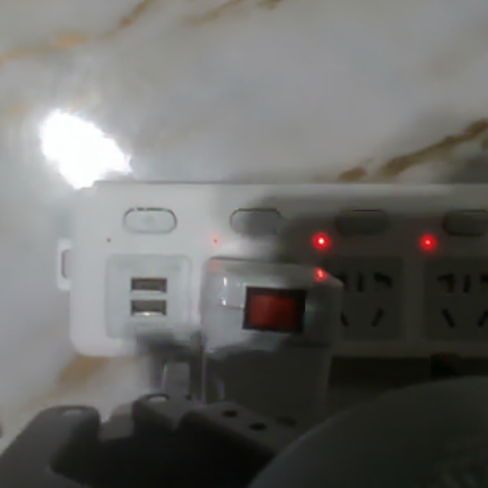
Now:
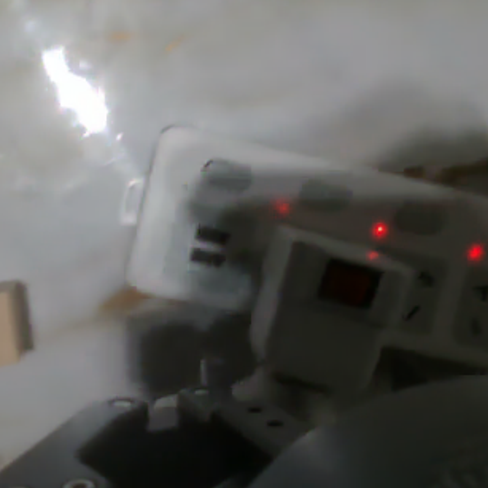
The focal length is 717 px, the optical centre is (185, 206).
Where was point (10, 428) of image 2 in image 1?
out of view
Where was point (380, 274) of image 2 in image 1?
[304, 292]
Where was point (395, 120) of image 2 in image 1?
[319, 125]
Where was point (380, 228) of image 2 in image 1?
[321, 239]
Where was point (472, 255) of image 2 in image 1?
[426, 246]
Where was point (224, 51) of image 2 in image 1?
[128, 96]
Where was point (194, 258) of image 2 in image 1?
[136, 310]
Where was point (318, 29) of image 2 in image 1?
[218, 52]
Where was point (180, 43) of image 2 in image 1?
[81, 98]
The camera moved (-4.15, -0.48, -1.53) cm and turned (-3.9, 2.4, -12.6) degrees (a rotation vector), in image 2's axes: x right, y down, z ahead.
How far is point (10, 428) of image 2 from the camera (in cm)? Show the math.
In image 1: out of view, so can't triangulate
Depth ≈ 32.8 cm
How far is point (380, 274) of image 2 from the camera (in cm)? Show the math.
In image 1: (304, 292)
Lens distortion: small
Without the rotation = (304, 292) rotated by (3.9, -2.4, 12.6) degrees = (257, 263)
Parallax in x = 257 - 380 = -123 px
Pixels from centre = 257 - 185 = 72 px
Depth = (focal length × move right - pixels from centre × move ahead) / parallax = (717 × (-4.15) - 72 × (-1.53)) / (-123) = (-2975.55 - (-110.16)) / (-123) = -2865.39 / (-123) = 23.3 cm
